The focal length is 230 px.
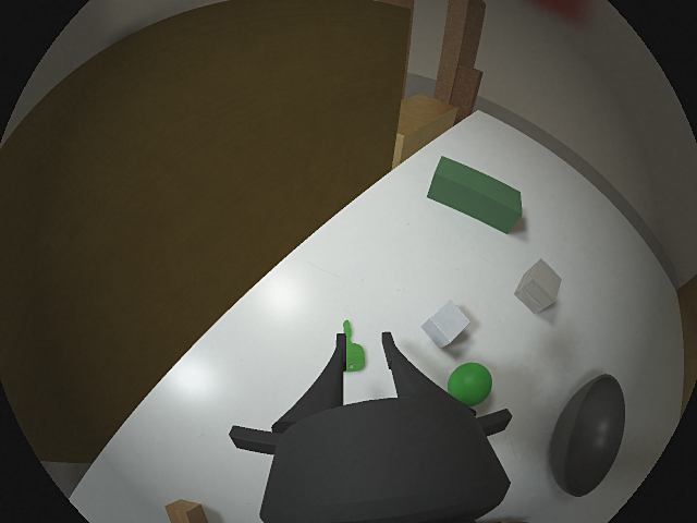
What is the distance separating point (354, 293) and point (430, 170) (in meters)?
0.236

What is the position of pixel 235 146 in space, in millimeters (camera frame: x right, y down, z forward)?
(-222, -226, 373)

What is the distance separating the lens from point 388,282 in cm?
22.3

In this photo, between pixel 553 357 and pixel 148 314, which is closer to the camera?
pixel 553 357

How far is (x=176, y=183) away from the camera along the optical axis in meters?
0.316

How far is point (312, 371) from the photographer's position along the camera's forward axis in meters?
0.178

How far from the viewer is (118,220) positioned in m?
0.245

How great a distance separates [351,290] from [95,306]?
0.517 metres

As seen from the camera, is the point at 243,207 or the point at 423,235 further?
the point at 243,207

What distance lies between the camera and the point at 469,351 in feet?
0.601

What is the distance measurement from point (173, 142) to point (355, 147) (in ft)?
1.797

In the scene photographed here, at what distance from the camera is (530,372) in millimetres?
164

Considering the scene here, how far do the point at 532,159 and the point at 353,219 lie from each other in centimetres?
48.6

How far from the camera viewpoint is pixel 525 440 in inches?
4.98

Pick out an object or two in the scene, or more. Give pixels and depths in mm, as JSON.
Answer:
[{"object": "block", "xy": [445, 325], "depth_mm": 171}, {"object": "key", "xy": [353, 351], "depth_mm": 185}, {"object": "ball", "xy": [471, 384], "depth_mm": 136}]

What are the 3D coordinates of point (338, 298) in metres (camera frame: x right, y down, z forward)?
(-0.010, 0.035, 0.215)

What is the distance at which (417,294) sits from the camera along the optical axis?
215 mm

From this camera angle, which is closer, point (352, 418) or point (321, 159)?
point (352, 418)
